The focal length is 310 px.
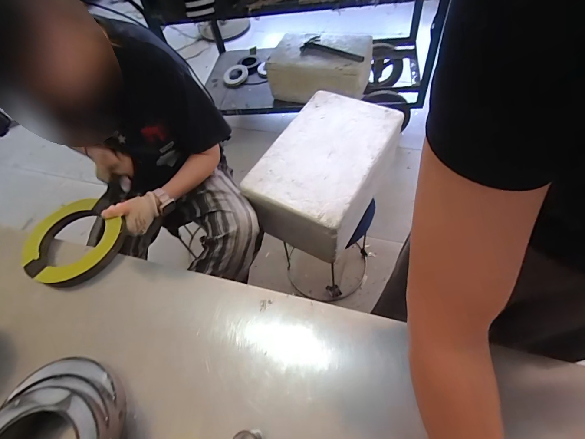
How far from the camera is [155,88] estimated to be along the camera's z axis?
765mm

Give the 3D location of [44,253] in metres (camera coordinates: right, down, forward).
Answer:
(-0.543, 0.075, 0.682)

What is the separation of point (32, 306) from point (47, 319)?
0.049 meters

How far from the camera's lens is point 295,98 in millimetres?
1698

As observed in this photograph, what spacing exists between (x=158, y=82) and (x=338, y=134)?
1.614ft

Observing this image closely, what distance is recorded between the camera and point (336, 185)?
0.791 metres

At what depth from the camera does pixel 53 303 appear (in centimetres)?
63.3

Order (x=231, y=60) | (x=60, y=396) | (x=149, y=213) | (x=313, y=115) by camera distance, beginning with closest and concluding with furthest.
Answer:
1. (x=60, y=396)
2. (x=149, y=213)
3. (x=313, y=115)
4. (x=231, y=60)

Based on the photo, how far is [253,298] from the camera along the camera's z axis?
1.945 ft

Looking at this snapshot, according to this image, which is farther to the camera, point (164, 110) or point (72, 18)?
point (164, 110)

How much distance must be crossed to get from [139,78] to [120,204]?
0.303m

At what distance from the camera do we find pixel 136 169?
2.869 ft

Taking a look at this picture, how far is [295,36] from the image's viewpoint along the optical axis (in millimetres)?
1704

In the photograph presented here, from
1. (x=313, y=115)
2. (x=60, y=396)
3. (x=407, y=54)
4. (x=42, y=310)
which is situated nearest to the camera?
(x=60, y=396)

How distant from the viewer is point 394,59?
1930mm

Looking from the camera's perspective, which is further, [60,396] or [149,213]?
[149,213]

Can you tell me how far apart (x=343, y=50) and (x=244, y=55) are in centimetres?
87.2

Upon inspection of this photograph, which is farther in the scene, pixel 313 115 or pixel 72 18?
pixel 313 115

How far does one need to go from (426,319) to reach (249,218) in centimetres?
57.0

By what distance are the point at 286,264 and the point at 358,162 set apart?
75.7cm

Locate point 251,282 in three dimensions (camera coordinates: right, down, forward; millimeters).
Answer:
(-180, 277, 1383)

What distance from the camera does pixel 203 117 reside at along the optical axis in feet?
2.860

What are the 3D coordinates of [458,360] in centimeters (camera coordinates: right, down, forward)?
(13.8, 11.7, 25.9)
